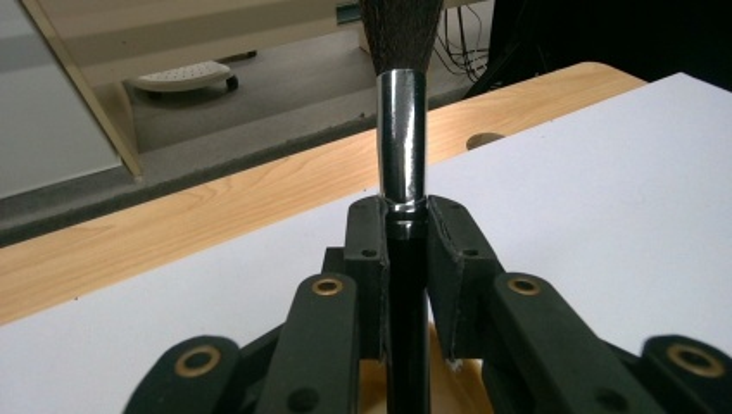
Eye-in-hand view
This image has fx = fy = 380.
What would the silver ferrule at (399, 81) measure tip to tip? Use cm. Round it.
~4 cm

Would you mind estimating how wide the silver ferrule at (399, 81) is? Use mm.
~11 mm

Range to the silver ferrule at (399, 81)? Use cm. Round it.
~9 cm

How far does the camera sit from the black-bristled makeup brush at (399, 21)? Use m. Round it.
~0.09 m

